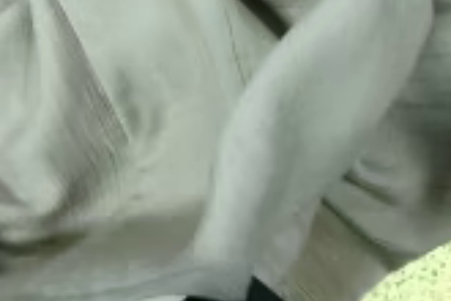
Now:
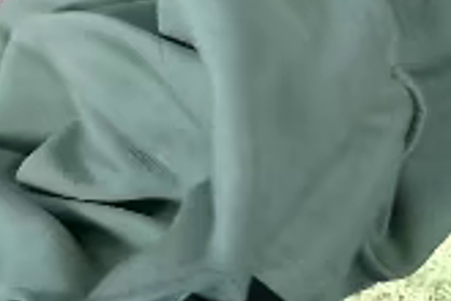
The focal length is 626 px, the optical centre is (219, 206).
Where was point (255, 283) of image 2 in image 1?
on the gripper
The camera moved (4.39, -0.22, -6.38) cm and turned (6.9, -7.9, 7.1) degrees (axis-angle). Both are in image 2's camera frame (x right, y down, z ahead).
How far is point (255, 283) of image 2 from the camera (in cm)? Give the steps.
Match in image 1: it moves with the camera, so can't triangulate
Estimated depth ≈ 15.5 cm
